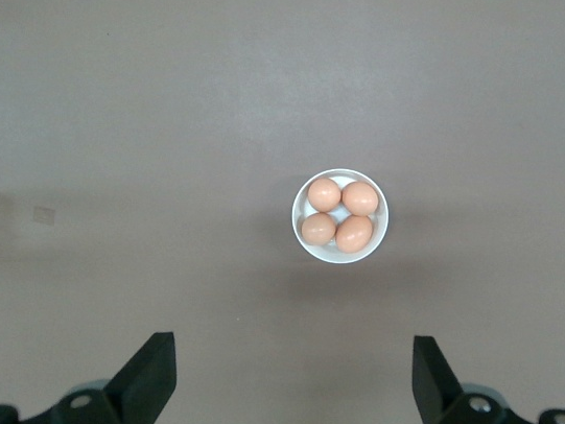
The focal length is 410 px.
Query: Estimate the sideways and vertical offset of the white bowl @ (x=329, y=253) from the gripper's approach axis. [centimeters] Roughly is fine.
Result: 2 centimetres to the right and 5 centimetres down
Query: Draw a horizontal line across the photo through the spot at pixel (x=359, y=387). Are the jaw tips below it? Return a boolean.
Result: false
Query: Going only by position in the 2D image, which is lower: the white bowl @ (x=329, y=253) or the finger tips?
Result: the finger tips
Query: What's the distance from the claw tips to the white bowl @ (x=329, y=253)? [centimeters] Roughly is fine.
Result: about 35 centimetres
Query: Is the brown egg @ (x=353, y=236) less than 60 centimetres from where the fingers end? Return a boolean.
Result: true
